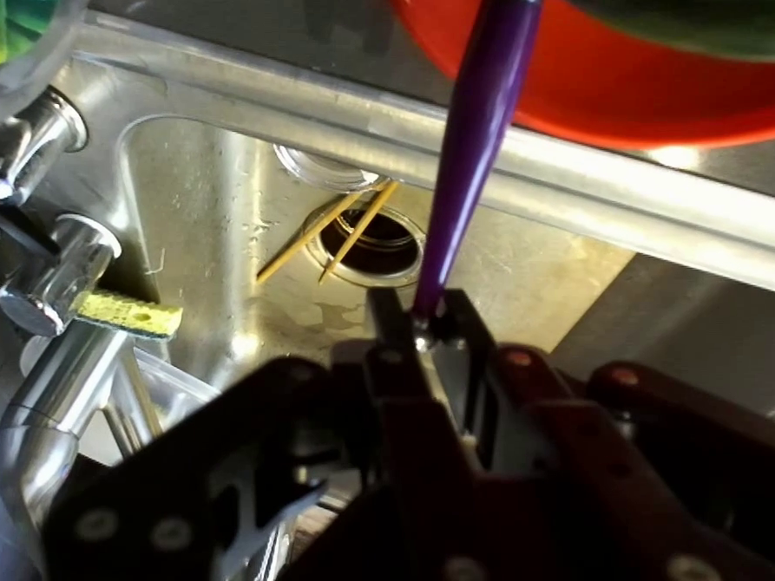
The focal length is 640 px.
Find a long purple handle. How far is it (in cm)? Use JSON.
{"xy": [501, 42], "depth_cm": 12.6}
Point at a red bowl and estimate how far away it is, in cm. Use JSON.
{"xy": [624, 94], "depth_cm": 17.5}
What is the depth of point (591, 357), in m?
0.544
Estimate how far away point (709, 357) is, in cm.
40.2
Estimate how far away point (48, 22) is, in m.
0.207
